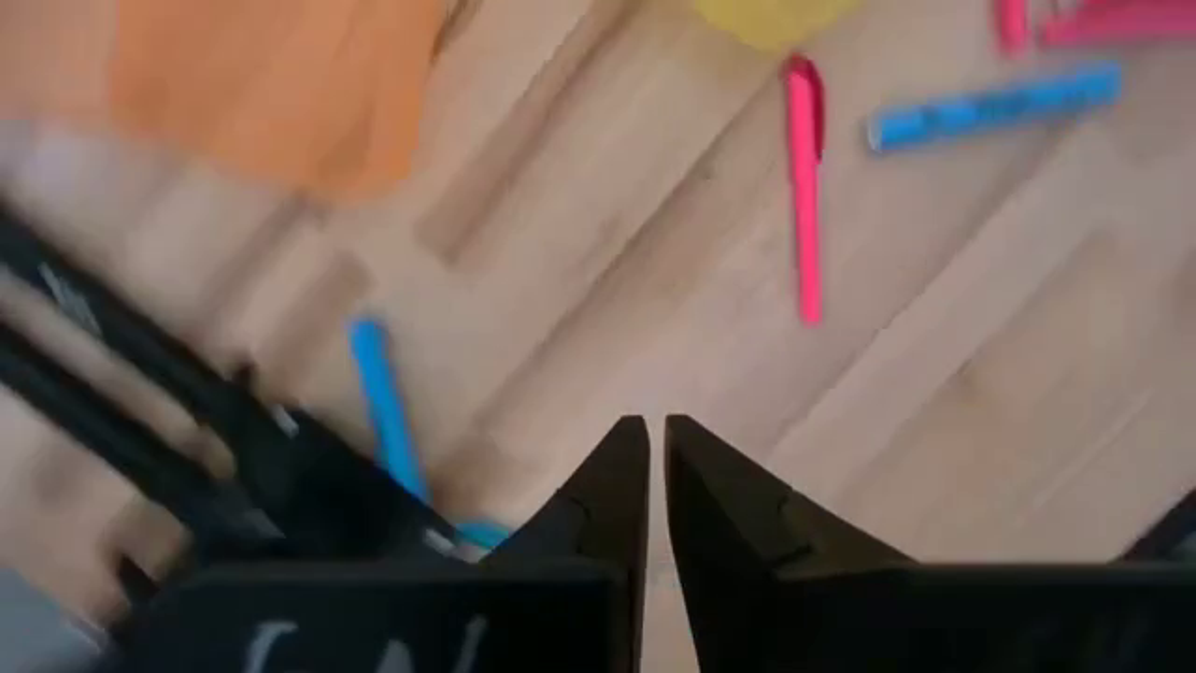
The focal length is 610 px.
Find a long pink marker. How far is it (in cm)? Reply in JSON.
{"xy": [804, 83], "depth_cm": 30.5}
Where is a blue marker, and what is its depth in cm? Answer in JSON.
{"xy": [965, 114], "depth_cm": 29.7}
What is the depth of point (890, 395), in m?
0.338
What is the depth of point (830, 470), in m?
0.346
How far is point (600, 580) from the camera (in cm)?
3.6
